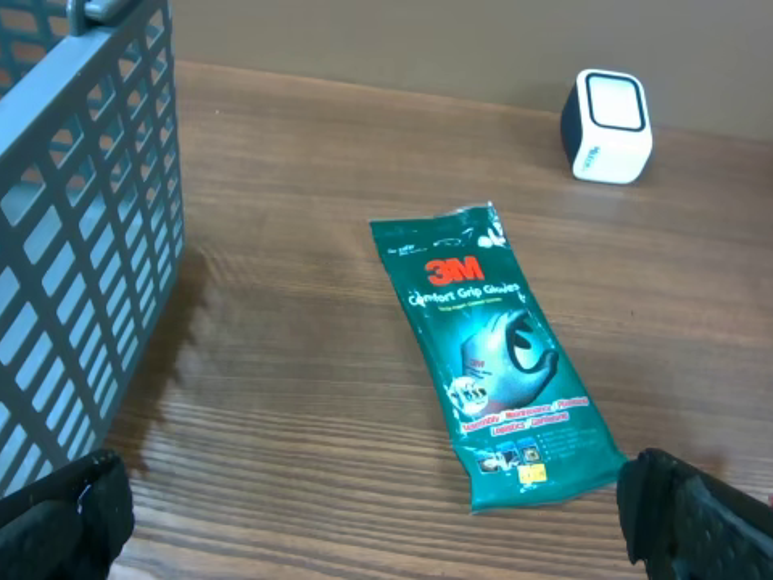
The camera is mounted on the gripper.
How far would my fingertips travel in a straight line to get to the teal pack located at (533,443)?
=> approx. 32.9 cm
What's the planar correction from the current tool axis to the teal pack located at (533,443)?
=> right: 11.3 cm and down: 20.4 cm
